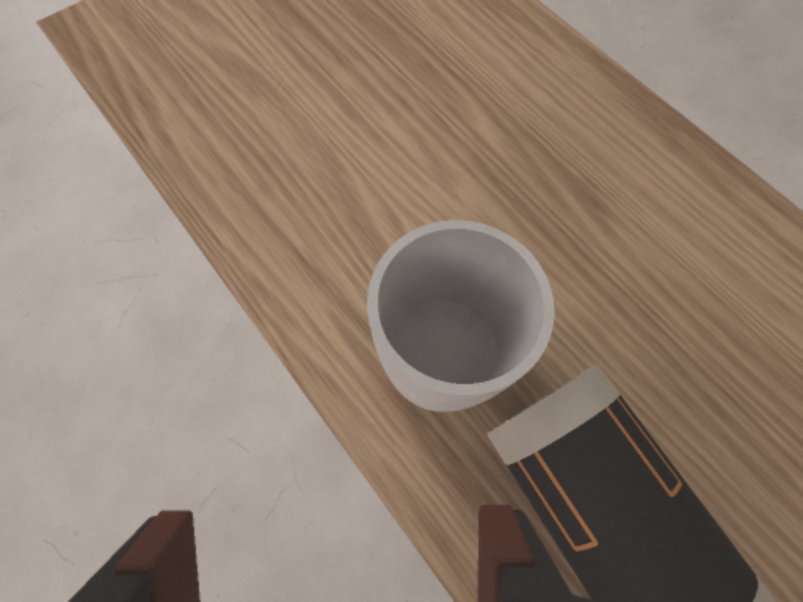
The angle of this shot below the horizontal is 69°.
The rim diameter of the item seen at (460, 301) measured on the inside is 6.3 centimetres.
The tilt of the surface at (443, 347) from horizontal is 0°.
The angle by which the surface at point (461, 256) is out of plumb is 2°.
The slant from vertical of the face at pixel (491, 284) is 3°.
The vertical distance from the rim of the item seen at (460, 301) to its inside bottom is 6.9 centimetres.
